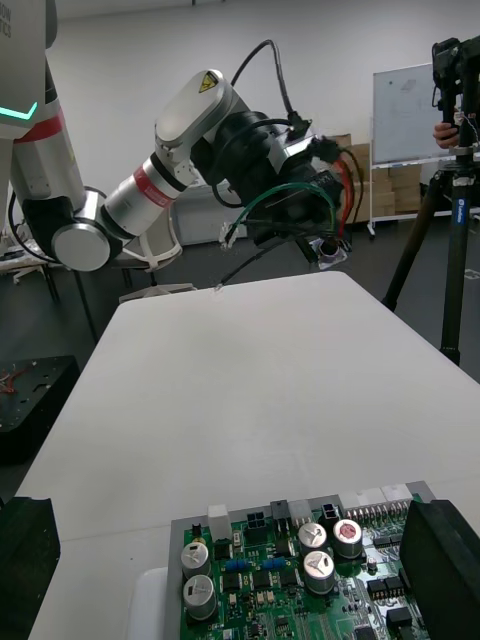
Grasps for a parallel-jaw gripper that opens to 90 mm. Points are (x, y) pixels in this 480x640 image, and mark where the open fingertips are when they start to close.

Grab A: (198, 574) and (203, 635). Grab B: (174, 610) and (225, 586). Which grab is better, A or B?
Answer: B

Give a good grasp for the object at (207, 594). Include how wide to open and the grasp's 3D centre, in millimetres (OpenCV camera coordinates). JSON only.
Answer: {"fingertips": [[168, 608], [235, 597]], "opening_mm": 40, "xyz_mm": [-19, 168, 232]}

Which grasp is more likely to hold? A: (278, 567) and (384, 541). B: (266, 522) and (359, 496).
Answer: A

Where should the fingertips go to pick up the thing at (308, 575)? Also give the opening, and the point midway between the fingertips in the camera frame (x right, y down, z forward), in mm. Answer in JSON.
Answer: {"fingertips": [[281, 553], [382, 565]], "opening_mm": 62, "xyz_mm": [61, 150, 246]}

